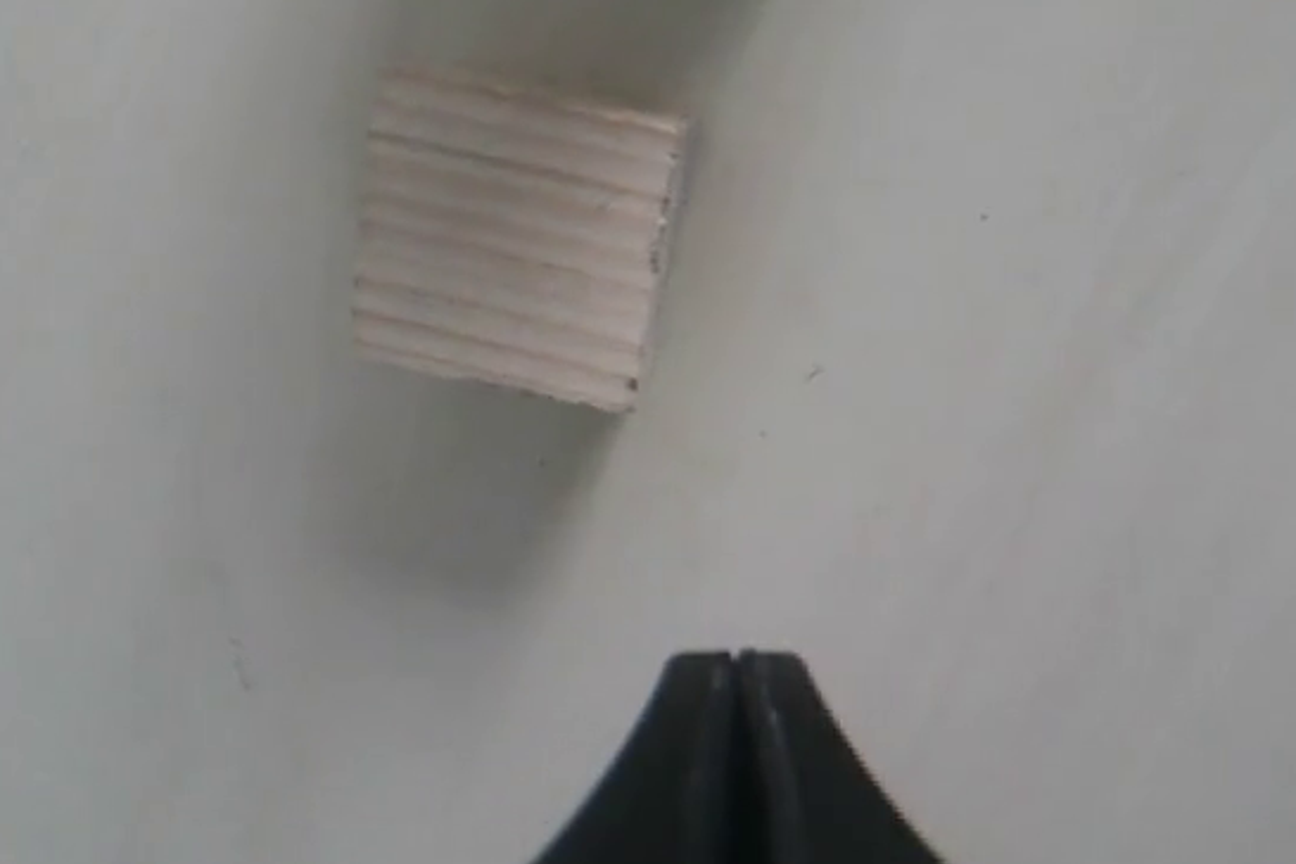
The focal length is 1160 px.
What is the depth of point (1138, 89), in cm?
23.0
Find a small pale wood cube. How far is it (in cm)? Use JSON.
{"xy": [518, 207], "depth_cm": 19.1}
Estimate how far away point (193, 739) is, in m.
0.28
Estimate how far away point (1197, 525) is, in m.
0.26
